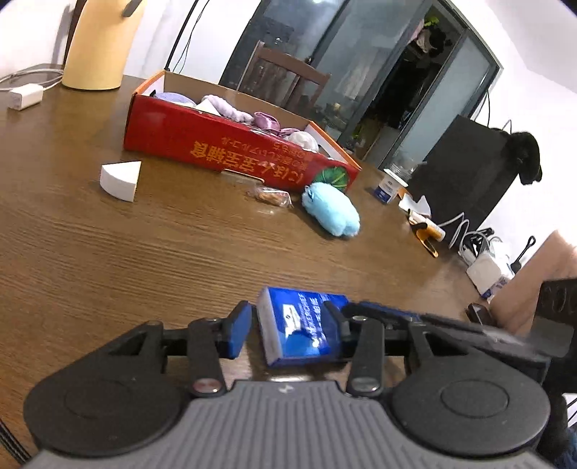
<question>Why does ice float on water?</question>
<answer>Ice is less dense than liquid water, so it floats.</answer>
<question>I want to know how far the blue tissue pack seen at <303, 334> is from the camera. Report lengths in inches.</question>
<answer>5.9</answer>
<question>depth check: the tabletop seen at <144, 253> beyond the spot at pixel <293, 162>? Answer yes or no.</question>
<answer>no</answer>
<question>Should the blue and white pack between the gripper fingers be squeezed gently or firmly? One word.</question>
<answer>Gently</answer>
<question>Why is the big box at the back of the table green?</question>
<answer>The big box at the back is actually mostly red, not green.</answer>
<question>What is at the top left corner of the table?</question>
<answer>A pale yellow jug</answer>
